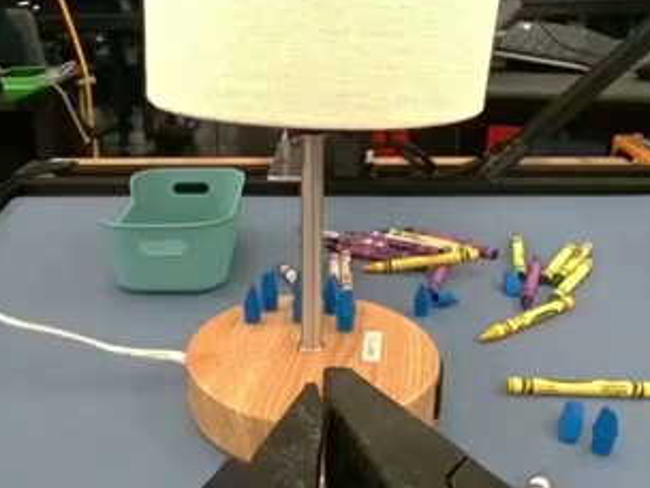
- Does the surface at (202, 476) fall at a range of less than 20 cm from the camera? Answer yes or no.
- No
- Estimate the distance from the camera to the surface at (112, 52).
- Close to 338.2 cm.
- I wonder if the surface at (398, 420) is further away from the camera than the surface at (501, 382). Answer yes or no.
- No
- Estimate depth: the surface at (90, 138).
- I'd estimate 229.3 cm.
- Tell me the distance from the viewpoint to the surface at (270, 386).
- About 35.1 cm.
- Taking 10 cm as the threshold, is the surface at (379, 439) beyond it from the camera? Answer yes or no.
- No
